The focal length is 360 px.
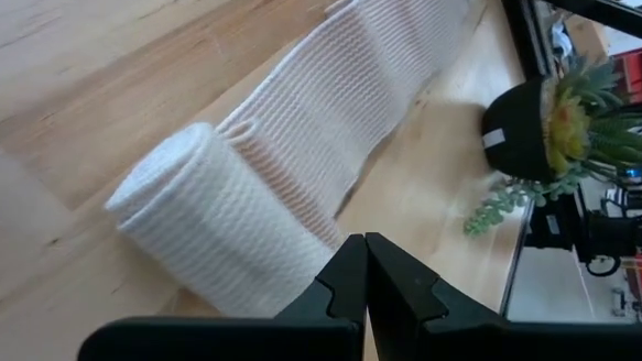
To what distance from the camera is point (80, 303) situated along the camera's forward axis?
110mm

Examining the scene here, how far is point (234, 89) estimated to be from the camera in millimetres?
157

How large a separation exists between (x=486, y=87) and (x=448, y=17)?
0.101 meters

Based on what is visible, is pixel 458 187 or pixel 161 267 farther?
pixel 458 187

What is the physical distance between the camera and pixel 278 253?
0.134 m

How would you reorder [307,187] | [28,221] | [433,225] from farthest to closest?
[433,225] → [307,187] → [28,221]

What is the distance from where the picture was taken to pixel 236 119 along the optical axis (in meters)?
0.154

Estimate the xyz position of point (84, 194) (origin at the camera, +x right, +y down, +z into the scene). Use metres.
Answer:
(-0.075, 0.004, 0.114)

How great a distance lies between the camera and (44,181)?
107 millimetres

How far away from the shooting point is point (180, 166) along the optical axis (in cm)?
10.8

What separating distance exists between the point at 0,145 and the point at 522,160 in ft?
1.168

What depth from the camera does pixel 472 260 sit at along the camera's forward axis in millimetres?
315

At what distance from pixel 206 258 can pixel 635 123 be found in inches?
15.40

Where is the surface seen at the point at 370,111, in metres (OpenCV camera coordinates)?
(0.031, -0.043, 0.226)

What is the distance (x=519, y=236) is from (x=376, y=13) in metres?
0.320

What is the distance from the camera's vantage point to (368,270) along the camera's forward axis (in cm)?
8.1

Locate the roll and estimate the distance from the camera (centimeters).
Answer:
(221, 233), 11.8 centimeters

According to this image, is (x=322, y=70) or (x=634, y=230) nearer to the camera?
(x=322, y=70)
